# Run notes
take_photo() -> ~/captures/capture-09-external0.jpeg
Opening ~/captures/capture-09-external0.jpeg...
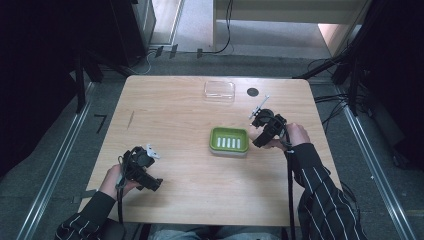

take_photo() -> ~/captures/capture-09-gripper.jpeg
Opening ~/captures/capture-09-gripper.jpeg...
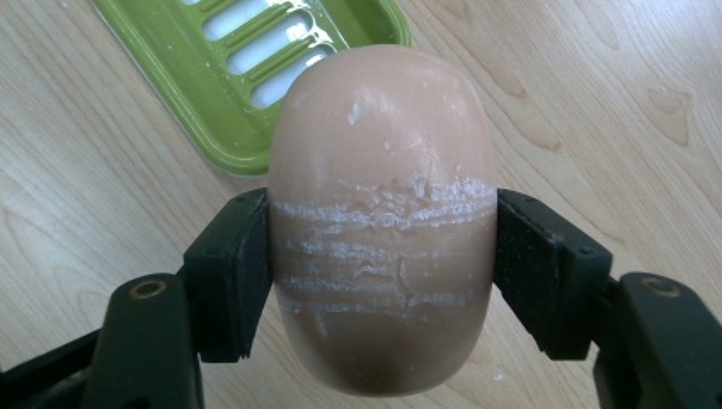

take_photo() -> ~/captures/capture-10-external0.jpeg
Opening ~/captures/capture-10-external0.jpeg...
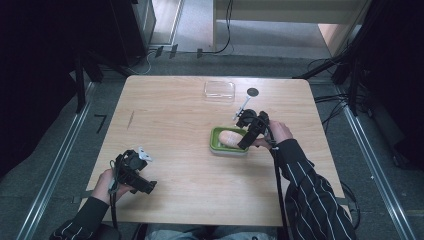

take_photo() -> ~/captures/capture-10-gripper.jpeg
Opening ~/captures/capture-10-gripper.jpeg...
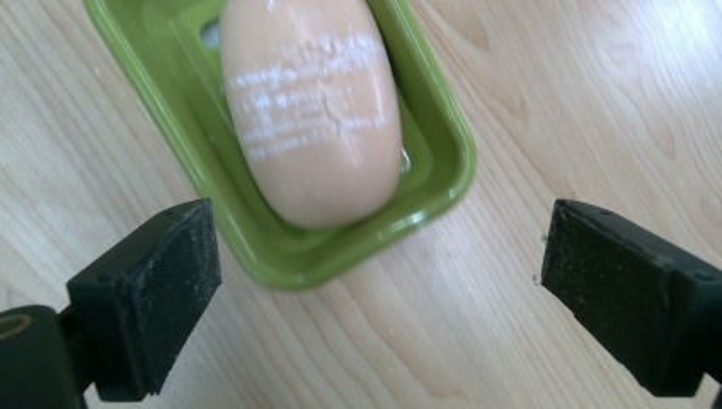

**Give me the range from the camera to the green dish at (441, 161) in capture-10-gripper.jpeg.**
roughly 0.143 m

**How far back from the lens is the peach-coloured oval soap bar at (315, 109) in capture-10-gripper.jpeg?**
roughly 0.119 m

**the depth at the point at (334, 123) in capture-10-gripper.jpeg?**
roughly 0.121 m

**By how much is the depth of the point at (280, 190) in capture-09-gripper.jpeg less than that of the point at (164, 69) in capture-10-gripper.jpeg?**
0.054 m

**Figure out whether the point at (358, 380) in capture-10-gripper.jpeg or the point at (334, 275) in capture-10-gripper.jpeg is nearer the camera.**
the point at (334, 275) in capture-10-gripper.jpeg

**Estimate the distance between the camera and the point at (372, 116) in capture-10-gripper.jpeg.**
roughly 0.123 m

